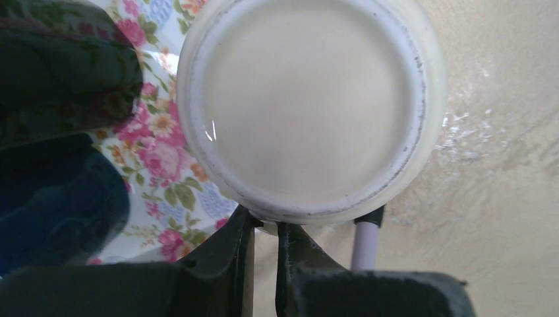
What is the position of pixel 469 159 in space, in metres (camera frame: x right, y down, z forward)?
(0.120, -0.001, 0.181)

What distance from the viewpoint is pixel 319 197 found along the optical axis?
0.10 metres

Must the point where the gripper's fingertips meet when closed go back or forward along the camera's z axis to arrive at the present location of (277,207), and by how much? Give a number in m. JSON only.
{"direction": "back", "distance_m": 0.048}

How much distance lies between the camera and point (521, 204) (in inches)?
7.46

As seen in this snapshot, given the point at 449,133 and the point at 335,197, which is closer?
the point at 335,197

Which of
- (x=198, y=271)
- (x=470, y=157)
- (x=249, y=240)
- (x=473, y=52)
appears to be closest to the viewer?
(x=198, y=271)

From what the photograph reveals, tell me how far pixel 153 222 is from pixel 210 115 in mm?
143

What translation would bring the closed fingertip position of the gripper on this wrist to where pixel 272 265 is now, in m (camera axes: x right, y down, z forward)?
(-0.001, 0.056, 0.069)

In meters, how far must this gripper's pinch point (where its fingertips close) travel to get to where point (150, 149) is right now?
0.09

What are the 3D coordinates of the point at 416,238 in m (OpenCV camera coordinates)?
(0.096, 0.055, 0.203)

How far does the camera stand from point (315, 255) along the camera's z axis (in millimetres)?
80

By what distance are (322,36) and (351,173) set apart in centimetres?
4.4

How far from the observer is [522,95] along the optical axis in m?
0.17

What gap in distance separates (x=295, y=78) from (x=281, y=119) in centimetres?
1.4

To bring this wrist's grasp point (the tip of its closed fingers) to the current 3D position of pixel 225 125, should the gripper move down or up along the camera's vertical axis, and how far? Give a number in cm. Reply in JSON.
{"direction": "up", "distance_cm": 3.6}

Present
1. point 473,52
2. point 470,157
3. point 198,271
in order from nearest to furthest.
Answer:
point 198,271 → point 473,52 → point 470,157

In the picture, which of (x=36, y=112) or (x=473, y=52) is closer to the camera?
(x=36, y=112)

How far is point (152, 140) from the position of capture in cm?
18.4

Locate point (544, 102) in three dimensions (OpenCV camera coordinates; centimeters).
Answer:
(15.5, -3.5, 16.7)

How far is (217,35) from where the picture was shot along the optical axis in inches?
3.44

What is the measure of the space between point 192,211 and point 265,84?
0.455 feet

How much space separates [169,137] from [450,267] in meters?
0.22

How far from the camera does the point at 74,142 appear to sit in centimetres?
17.3

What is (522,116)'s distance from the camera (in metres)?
0.17

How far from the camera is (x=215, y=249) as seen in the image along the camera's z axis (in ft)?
0.28

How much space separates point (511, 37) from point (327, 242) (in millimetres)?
167

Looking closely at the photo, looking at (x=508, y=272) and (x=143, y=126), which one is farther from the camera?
(x=508, y=272)
